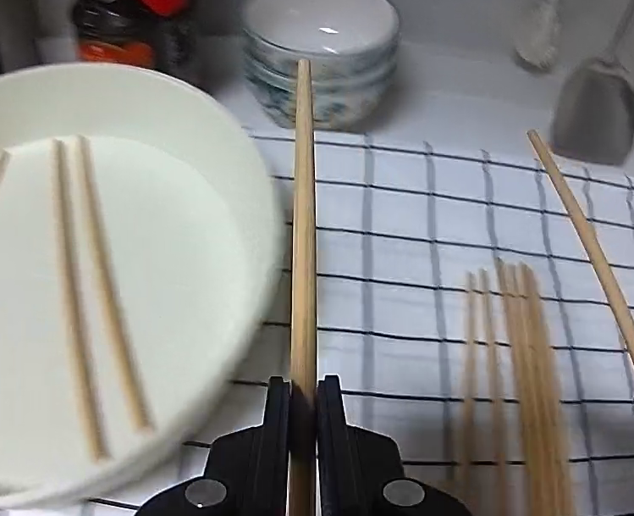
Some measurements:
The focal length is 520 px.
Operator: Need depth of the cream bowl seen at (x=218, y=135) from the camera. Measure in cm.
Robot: 30.0 centimetres
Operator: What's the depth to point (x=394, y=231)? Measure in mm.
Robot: 359 millimetres
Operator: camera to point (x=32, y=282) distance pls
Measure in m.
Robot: 0.272 metres
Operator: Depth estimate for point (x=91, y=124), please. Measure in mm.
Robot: 343 millimetres
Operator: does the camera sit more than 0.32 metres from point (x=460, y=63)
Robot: yes
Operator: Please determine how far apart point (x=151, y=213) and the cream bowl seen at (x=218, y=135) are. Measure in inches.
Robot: 2.5 inches
